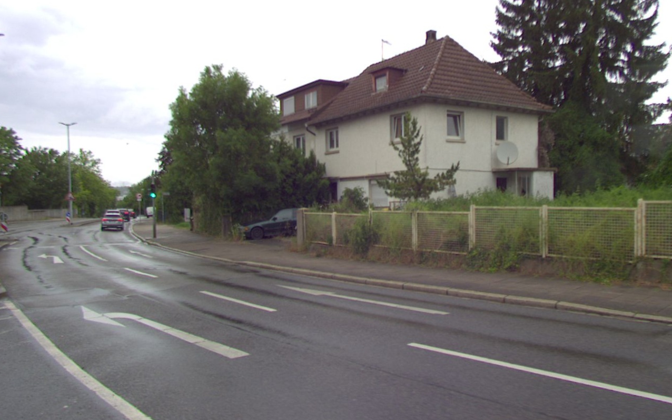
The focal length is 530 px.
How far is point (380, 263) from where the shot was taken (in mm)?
13587

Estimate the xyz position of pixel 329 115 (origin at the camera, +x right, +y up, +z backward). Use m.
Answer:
(-0.33, 4.82, -27.66)

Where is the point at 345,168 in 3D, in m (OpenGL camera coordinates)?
(0.53, 2.13, -27.56)

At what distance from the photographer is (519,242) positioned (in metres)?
11.6

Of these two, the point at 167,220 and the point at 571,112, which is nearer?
the point at 571,112

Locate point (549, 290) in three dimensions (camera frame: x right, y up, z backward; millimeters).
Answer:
(3608, -1328, -8743)

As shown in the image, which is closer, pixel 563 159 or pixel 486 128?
pixel 486 128

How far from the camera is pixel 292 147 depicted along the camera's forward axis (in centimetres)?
2788

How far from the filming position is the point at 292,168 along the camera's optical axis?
2738 cm

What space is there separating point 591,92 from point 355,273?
1099 inches

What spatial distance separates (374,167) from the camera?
2538 centimetres

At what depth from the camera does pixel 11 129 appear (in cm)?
7298

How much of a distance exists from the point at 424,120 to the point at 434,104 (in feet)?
2.90

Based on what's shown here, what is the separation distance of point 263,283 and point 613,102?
28856 millimetres

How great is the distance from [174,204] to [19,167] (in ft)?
118

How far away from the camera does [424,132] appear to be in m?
22.3

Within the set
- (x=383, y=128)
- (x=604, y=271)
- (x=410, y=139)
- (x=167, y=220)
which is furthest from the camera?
(x=167, y=220)

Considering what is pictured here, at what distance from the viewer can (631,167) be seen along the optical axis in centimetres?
3268

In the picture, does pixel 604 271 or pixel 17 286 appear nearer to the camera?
pixel 604 271

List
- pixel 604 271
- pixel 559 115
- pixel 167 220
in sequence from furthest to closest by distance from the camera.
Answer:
pixel 167 220, pixel 559 115, pixel 604 271

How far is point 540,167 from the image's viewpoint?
79.2ft

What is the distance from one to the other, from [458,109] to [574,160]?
12423mm

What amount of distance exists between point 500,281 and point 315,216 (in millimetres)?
9625
